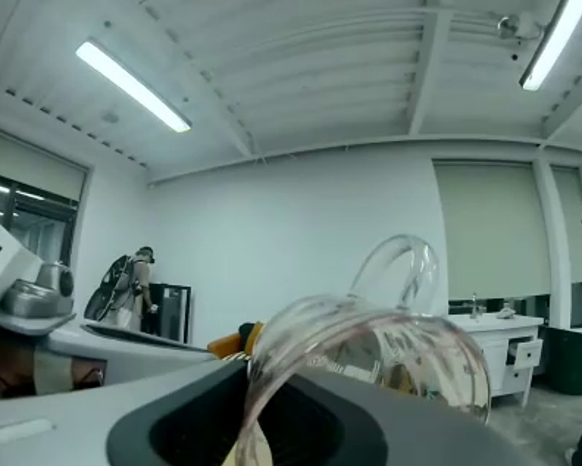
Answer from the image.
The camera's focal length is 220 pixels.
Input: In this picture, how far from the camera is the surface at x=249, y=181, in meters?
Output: 2.750 meters
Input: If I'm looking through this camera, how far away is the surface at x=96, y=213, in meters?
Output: 2.358 meters
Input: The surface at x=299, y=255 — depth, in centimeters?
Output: 236.5 centimeters
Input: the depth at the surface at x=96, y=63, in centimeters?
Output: 93.6 centimeters
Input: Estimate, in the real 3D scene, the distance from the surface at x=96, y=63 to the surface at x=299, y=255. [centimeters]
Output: 238.6 centimeters
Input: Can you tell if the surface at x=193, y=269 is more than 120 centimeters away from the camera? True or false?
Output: True
